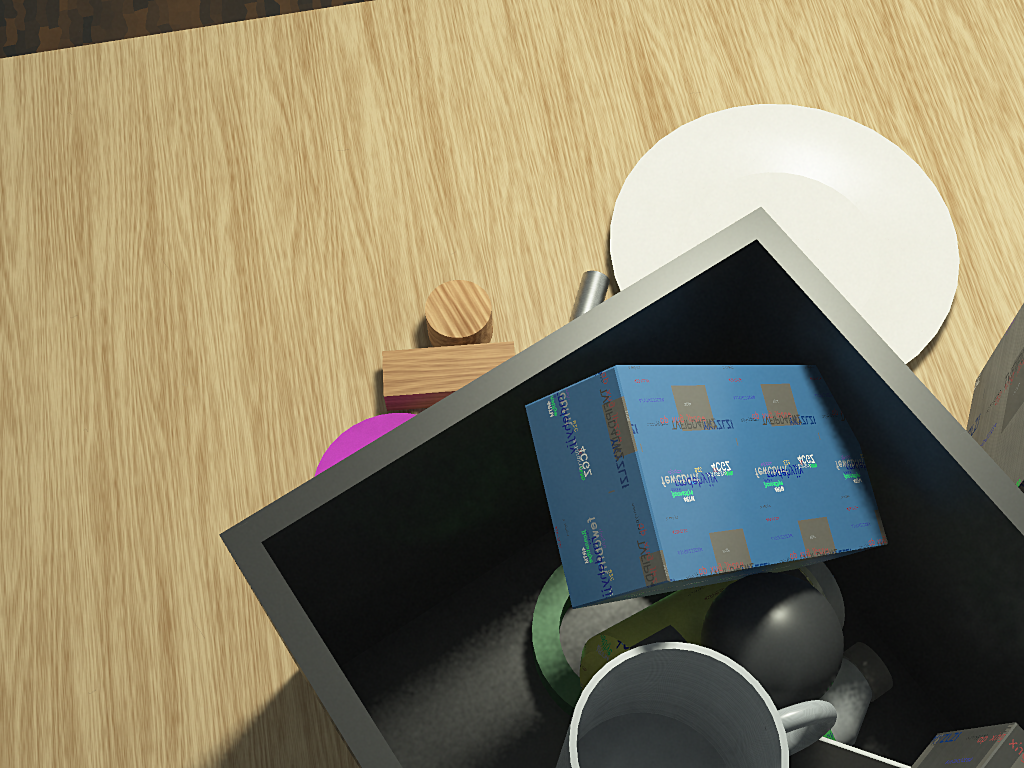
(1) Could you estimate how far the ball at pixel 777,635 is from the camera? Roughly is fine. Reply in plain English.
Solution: Somewhere near 0.63 m.
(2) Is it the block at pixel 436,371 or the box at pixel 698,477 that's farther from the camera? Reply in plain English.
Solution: Farther: the block
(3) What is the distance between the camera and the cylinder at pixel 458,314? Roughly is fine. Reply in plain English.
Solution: It's roughly 0.87 m from the lens.
